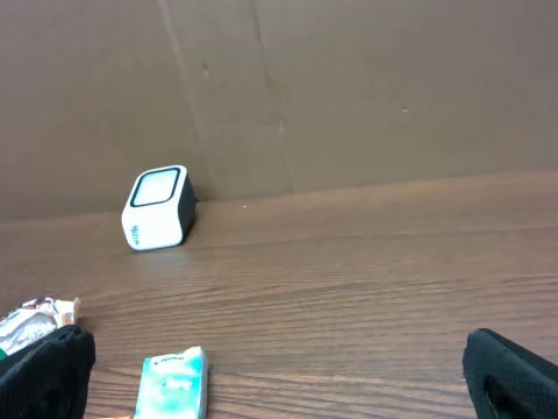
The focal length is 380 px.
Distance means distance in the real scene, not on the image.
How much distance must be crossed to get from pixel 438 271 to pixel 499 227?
0.363 feet

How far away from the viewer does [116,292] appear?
48.3 centimetres

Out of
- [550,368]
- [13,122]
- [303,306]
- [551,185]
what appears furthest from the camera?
[13,122]

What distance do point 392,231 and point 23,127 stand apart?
0.723 metres

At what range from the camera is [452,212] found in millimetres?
482

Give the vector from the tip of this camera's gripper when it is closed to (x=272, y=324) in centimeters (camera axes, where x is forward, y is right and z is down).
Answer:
(27.5, -0.8, 7.8)

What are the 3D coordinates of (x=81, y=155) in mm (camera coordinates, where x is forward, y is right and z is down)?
(739, -384, -105)

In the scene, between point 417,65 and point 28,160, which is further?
point 28,160

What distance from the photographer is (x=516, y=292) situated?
0.335 metres

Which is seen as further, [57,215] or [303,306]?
[57,215]

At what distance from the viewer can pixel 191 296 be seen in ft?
1.451

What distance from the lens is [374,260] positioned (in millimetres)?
428

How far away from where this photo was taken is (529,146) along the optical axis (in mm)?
525

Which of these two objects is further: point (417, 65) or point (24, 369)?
point (417, 65)

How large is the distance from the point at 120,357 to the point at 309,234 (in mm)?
266

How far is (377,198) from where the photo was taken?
562 mm

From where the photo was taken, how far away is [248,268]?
0.470 meters

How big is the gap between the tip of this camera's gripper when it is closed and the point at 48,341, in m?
0.053

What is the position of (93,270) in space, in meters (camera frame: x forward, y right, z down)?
(0.553, -0.270, 0.089)

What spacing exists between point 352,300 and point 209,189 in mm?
402

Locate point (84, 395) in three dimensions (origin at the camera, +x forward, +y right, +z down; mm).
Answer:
(94, -48, 46)

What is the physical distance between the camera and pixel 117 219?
717 mm

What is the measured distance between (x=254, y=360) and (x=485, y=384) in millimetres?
275

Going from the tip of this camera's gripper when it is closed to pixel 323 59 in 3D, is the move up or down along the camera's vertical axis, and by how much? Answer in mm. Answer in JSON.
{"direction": "up", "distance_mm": 250}

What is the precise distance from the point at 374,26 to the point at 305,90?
0.425 feet

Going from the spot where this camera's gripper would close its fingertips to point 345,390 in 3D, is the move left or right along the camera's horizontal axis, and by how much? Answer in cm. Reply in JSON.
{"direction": "right", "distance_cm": 5.0}

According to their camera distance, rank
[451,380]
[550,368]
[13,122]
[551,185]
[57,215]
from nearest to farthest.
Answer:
[550,368] < [451,380] < [551,185] < [13,122] < [57,215]
